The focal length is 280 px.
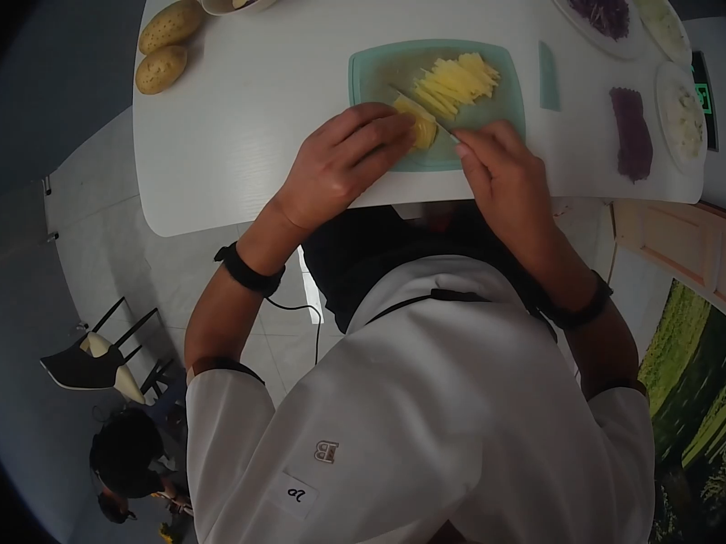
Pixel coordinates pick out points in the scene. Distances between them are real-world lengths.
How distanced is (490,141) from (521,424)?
9.29 inches

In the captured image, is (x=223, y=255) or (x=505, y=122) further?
(x=223, y=255)

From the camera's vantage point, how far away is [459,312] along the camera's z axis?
0.26 m

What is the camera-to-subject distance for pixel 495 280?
34.0cm

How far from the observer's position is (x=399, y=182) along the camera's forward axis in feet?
0.93

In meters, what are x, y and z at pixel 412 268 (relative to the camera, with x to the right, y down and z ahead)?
(0.068, -0.004, 0.383)

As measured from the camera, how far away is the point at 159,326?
4.407ft

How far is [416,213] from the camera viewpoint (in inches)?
42.50

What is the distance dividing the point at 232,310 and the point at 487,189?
28.7cm

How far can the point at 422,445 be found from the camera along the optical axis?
163 mm

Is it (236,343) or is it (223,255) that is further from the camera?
(236,343)

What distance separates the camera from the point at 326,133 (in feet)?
0.70

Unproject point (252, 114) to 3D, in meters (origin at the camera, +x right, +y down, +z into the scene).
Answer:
(-0.918, -1.262, 1.885)

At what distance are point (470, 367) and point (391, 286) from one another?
0.607ft

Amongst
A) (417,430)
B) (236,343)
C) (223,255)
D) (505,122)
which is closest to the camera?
(417,430)

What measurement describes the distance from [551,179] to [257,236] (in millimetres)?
332

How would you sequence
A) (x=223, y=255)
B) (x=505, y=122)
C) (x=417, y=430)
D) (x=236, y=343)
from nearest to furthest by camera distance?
(x=417, y=430) < (x=505, y=122) < (x=223, y=255) < (x=236, y=343)

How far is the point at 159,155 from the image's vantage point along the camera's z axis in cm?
123.7

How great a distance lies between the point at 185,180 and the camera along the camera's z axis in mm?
1397

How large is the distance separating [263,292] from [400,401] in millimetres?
192

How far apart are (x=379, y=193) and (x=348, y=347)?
0.17m

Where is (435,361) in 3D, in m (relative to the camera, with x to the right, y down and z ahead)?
(0.062, 0.078, 0.229)
